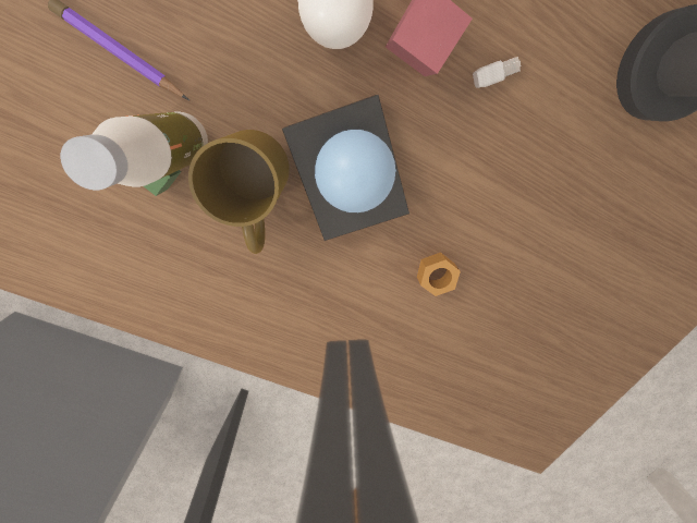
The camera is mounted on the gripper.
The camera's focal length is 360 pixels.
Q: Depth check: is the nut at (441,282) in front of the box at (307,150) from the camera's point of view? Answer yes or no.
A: no
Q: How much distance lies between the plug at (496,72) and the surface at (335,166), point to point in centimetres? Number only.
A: 17.0
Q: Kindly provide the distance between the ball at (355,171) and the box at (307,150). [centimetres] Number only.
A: 7.7
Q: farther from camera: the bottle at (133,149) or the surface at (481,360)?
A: surface at (481,360)
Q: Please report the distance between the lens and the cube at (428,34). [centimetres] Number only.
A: 27.1
